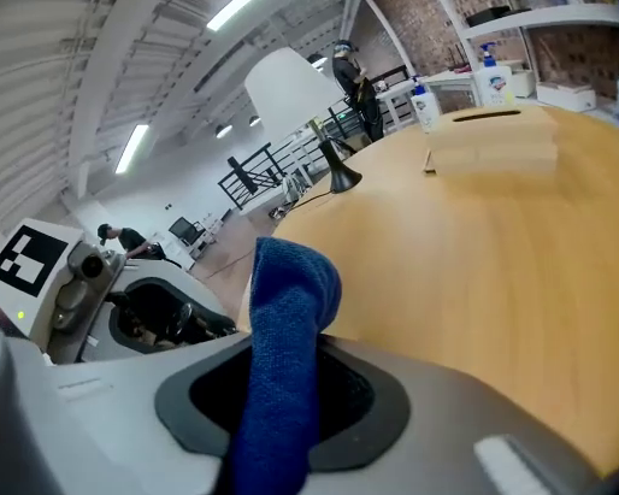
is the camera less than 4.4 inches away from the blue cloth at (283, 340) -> yes
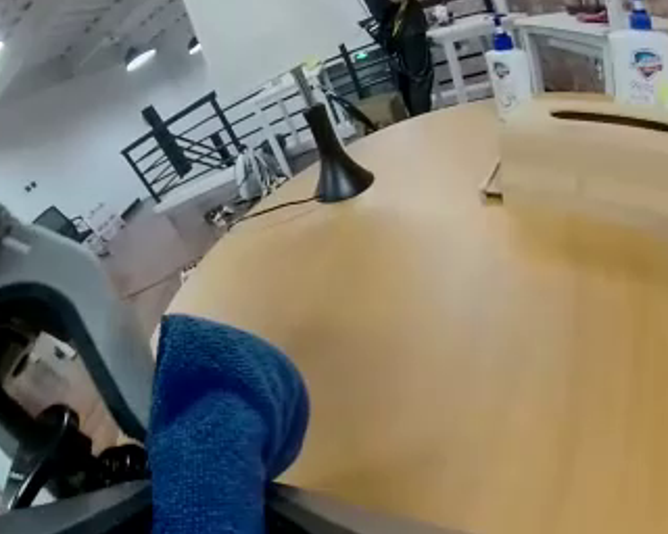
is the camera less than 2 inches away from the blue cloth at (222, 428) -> no
